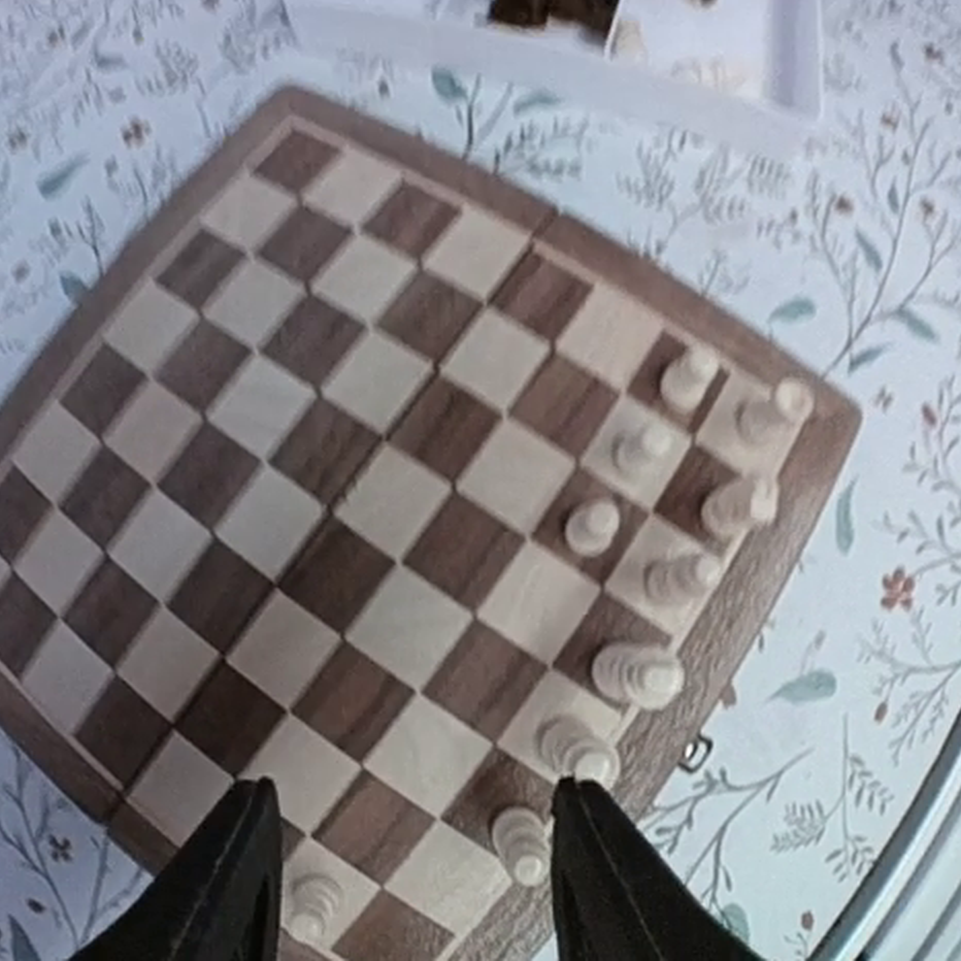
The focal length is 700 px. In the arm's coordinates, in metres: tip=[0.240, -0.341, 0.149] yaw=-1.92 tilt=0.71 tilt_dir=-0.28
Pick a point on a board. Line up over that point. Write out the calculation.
Board: at (277, 518)
Where the gripper would land: (438, 719)
Gap right in the picture ≈ -0.054 m
Gap up in the picture ≈ 0.066 m
Picture right, in the arm's axes = (cos(yaw), sin(yaw)) = (cos(-1.92), sin(-1.92)) = (-0.342, -0.940)
Picture up, in the arm's axes = (-sin(yaw), cos(yaw)) = (0.940, -0.342)
Move = gap right × picture right + gap up × picture up = -0.054 × (-0.342, -0.940) + 0.066 × (0.940, -0.342) = (0.081, 0.028) m
New position = tip + move = (0.240, -0.341) + (0.081, 0.028) = (0.321, -0.313) m
Length of the move = √(0.081² + 0.028²) = 0.086 m
Lined up before moving (within 0.02 m)? 0.086 ≥ 0.02, so no
